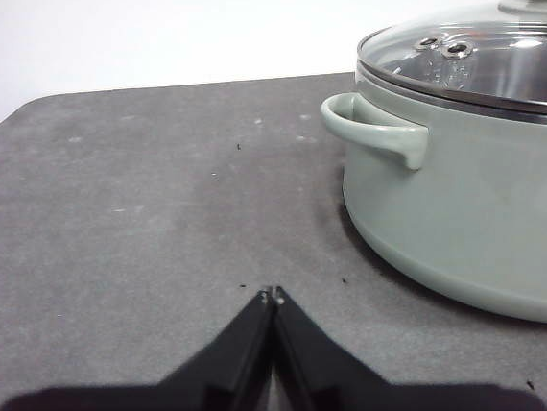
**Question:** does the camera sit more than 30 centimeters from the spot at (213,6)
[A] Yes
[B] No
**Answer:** A

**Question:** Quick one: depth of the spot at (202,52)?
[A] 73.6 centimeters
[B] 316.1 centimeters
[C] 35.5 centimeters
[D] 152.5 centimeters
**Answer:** A

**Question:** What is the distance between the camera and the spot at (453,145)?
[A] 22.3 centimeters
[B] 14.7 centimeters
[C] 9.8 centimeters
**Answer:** A

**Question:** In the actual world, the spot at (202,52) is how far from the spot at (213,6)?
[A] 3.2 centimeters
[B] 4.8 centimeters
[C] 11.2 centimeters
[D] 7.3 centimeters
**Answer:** D

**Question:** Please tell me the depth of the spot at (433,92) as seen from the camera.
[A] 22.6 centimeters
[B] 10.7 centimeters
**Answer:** A

